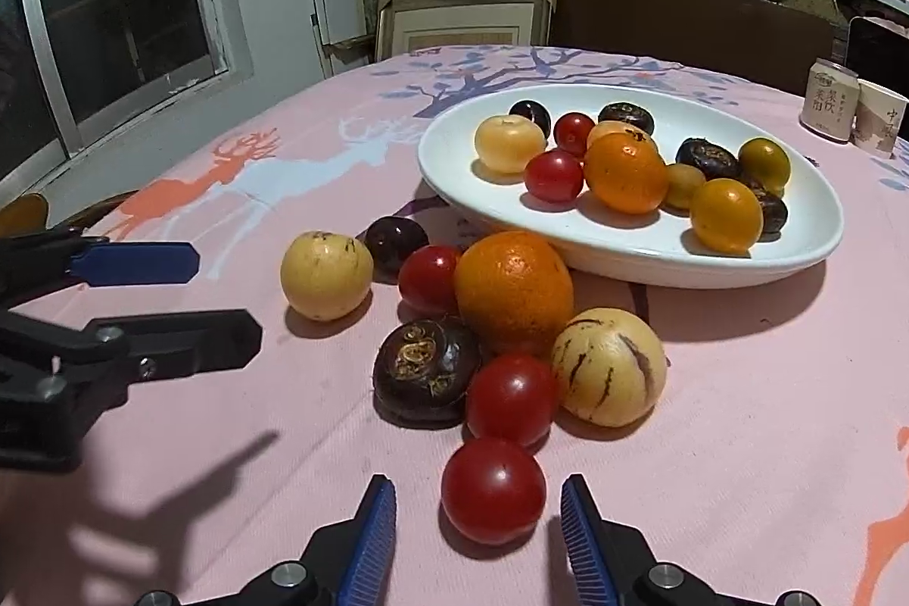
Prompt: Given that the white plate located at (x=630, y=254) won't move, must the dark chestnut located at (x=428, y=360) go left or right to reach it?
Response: right

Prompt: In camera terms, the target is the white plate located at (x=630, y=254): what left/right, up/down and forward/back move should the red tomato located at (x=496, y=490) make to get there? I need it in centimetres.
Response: 5.1 right / 7.4 up / 4.4 forward

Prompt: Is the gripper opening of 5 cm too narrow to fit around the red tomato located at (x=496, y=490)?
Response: Nope

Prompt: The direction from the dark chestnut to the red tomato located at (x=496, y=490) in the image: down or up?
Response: down

